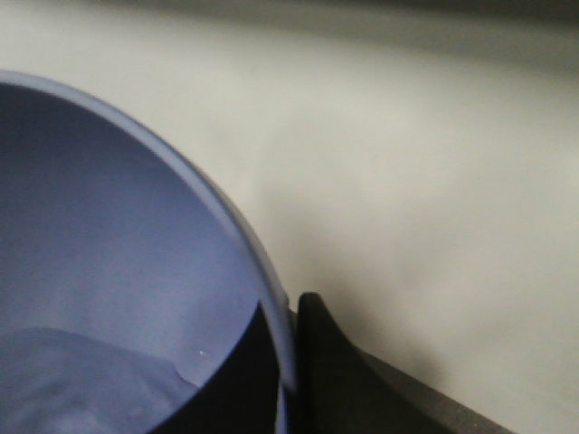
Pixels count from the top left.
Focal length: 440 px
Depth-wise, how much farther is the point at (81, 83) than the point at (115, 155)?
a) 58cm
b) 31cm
b
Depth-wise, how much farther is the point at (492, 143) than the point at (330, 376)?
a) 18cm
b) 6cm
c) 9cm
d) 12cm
a
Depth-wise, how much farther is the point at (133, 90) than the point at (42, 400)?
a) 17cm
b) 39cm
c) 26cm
c
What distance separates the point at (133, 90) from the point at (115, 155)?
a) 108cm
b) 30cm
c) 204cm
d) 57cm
b
